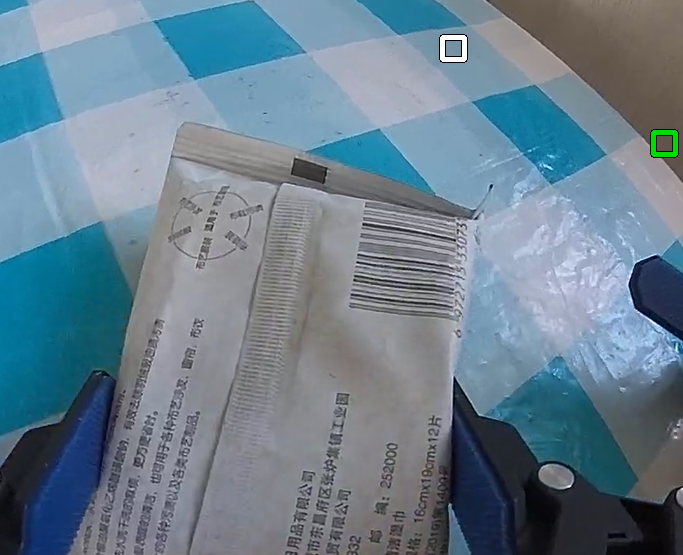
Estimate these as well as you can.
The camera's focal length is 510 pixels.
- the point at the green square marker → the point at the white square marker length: 320 mm.
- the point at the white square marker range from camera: 249 mm.
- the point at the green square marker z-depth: 424 mm.
